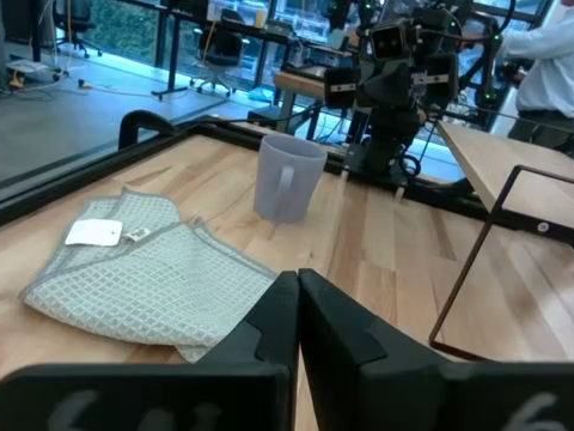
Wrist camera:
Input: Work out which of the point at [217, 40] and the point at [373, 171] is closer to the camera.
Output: point at [373, 171]
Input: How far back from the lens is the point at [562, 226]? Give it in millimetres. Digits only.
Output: 315
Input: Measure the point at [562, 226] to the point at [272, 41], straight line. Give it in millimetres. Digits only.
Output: 4344
